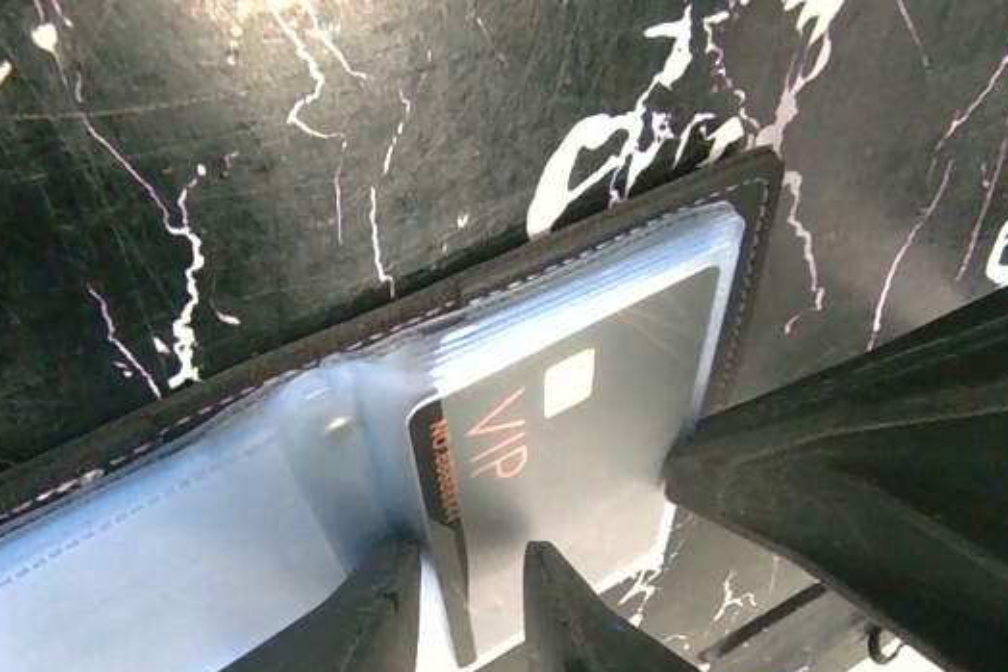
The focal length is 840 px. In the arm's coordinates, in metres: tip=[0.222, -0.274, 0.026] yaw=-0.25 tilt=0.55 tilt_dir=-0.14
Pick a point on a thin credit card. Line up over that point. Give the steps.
Thin credit card: at (543, 445)
Where the gripper would land: (465, 553)
Offset right in the picture ≈ 0.014 m
Offset up in the picture ≈ 0.023 m
Picture right, in the arm's axes = (cos(yaw), sin(yaw)) = (cos(-0.25), sin(-0.25)) = (0.969, -0.247)
Picture up, in the arm's axes = (-sin(yaw), cos(yaw)) = (0.247, 0.969)
Move = offset right · picture right + offset up · picture up = 0.014 · (0.969, -0.247) + 0.023 · (0.247, 0.969) = (0.019, 0.019) m
Target = tip + move = (0.222, -0.274) + (0.019, 0.019) = (0.241, -0.255) m
Length of the move = √(0.019² + 0.019²) = 0.027 m
Lined up before the move (within 0.02 m)? 0.027 ≥ 0.02, so no
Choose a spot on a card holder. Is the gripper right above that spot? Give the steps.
Card holder: at (100, 599)
Where the gripper would land: (465, 553)
Offset right in the picture ≈ -0.055 m
Offset up in the picture ≈ 0.029 m, ignoring height (the point only appears below the landing spot because of the viewpoint)
Picture right, in the arm's axes = (cos(yaw), sin(yaw)) = (cos(-0.25), sin(-0.25)) = (0.969, -0.247)
Picture up, in the arm's axes = (-sin(yaw), cos(yaw)) = (0.247, 0.969)
Move = offset right · picture right + offset up · picture up = -0.055 · (0.969, -0.247) + 0.029 · (0.247, 0.969) = (-0.046, 0.042) m
Target = tip + move = (0.222, -0.274) + (-0.046, 0.042) = (0.176, -0.232) m
Length of the move = √((-0.046)² + 0.042²) = 0.062 m
Lined up (within 0.02 m)? 0.062 ≥ 0.02, so no
